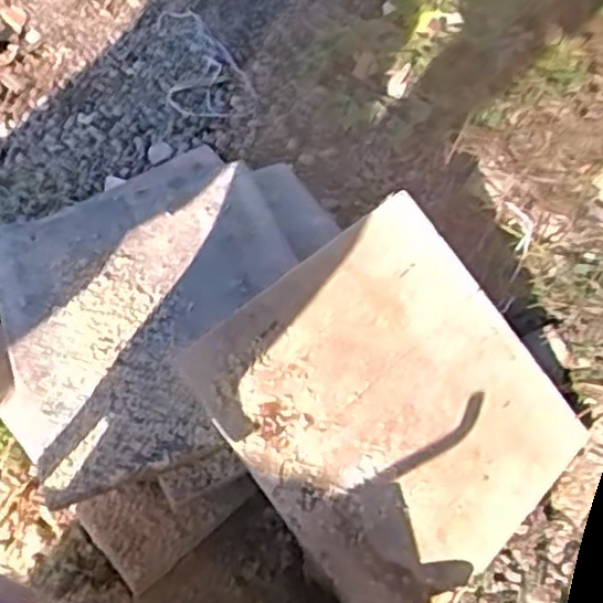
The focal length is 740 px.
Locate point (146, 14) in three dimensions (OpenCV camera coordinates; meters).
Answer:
(-0.192, -0.355, 0.869)

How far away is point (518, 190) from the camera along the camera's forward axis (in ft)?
2.46

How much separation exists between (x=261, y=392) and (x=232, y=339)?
0.04 meters

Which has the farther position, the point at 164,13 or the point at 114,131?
the point at 164,13

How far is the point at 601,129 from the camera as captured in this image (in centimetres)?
78.0

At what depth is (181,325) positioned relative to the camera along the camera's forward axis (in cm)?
58.3

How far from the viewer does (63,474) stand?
1.676ft

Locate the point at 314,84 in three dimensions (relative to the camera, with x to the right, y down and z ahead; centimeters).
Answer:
(1.5, -24.4, 81.5)

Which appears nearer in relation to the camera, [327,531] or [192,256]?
[327,531]

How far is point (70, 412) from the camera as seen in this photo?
53.7cm

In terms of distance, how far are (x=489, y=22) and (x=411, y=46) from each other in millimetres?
92

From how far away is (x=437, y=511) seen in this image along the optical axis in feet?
1.84

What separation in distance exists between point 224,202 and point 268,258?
0.07 metres

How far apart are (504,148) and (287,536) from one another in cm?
44.3

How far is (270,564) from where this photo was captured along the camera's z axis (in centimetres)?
56.2

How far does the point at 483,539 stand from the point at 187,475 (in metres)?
0.22

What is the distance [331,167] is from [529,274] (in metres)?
0.22

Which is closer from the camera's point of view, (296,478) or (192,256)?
(296,478)

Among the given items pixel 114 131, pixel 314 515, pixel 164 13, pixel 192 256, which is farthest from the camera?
pixel 164 13

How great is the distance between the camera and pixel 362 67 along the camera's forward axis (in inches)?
32.14

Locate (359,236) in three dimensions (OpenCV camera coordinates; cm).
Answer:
(4.4, -5.1, 57.9)

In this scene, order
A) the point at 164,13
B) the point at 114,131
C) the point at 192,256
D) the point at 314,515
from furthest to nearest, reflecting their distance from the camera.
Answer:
the point at 164,13 → the point at 114,131 → the point at 192,256 → the point at 314,515

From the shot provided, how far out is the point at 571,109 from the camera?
778mm
